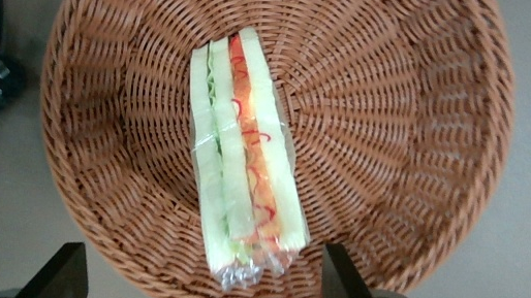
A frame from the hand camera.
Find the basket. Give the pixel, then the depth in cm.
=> x=400, y=24, 27.8 centimetres
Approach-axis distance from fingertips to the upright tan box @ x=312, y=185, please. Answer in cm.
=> no upright tan box in this image
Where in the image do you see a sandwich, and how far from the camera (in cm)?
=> x=243, y=161, 21.0 centimetres
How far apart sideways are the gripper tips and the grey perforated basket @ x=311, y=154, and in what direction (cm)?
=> not found
